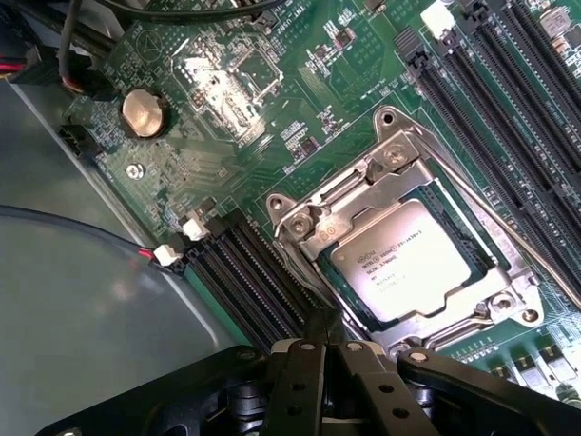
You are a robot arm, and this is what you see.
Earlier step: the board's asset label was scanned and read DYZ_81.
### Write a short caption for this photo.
Robot gripper over a computer motherboard

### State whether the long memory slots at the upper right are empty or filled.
Empty

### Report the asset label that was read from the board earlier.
DYZ_81

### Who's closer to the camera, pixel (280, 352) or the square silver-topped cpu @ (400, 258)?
pixel (280, 352)

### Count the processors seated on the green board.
One

